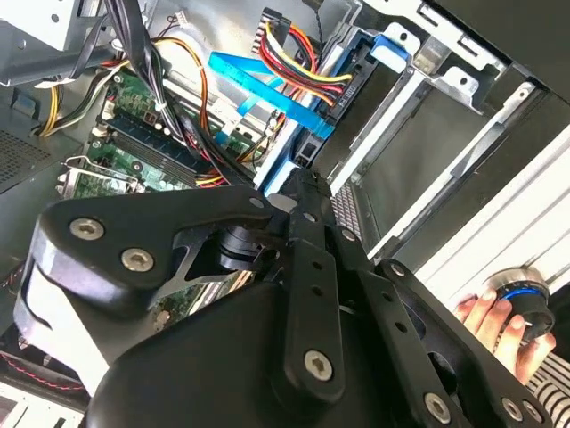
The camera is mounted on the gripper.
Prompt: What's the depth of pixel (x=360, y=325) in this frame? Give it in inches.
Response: roughly 3.5 in

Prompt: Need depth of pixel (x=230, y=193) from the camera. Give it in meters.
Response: roughly 0.110 m

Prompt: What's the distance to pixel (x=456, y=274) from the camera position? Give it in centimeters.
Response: roughly 41.6 cm

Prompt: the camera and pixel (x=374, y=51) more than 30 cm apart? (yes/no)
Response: no

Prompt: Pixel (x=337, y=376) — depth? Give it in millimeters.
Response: roughly 63 mm

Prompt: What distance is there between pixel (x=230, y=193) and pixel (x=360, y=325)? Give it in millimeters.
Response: roughly 54 mm

